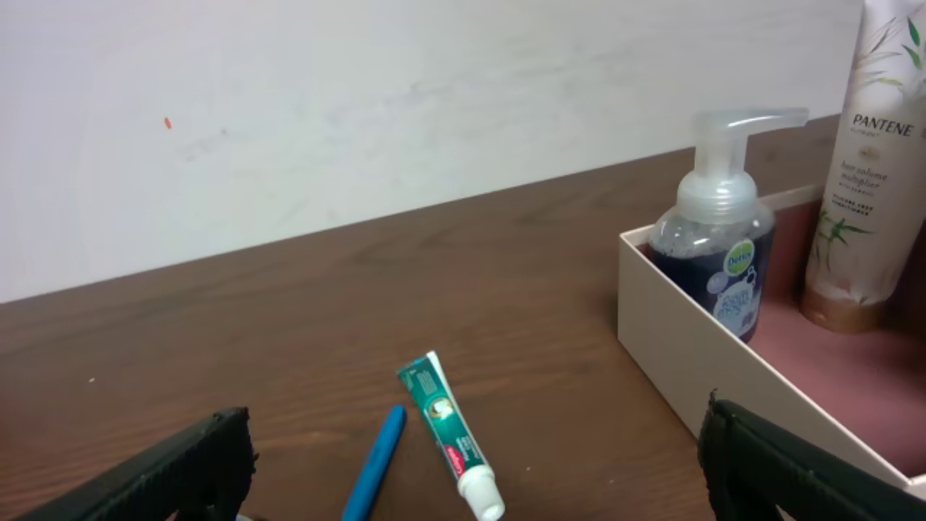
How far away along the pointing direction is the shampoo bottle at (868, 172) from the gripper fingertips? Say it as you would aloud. Eight inches.
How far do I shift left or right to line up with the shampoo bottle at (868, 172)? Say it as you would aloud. Right nine inches.
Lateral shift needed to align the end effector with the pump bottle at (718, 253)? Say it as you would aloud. Right six inches.
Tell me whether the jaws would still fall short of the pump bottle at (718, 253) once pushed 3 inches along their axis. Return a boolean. True
